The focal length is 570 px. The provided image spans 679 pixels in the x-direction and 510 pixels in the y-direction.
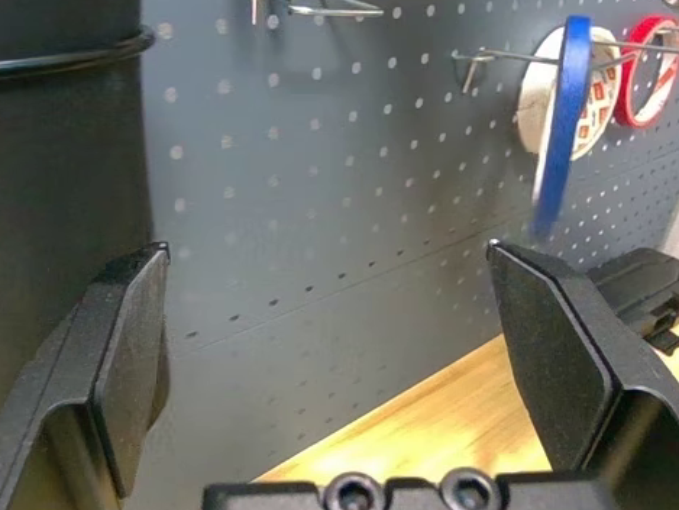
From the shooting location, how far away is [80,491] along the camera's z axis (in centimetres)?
8.1

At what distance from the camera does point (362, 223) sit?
0.335 metres

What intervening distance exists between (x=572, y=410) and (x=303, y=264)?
0.229m

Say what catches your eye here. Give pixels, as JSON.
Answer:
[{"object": "blue tape ring", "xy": [556, 131]}]

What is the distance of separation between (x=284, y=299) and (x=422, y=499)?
0.845 feet

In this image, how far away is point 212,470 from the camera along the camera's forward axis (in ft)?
1.113

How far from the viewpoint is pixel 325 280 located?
334mm

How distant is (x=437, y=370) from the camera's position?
0.475 m

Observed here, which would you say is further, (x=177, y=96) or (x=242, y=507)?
(x=177, y=96)

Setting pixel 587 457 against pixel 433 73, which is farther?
pixel 433 73

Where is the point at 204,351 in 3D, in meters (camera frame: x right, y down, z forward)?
(-0.070, 0.050, 0.294)

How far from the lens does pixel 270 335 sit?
32.2 cm

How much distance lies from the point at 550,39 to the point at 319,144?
0.193 m

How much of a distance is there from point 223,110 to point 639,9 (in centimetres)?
36.3

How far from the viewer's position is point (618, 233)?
601mm

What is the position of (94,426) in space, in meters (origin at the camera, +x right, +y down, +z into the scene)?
(-0.034, 0.024, 0.077)

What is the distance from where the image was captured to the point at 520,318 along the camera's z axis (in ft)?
0.393

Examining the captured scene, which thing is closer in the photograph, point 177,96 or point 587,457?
point 587,457
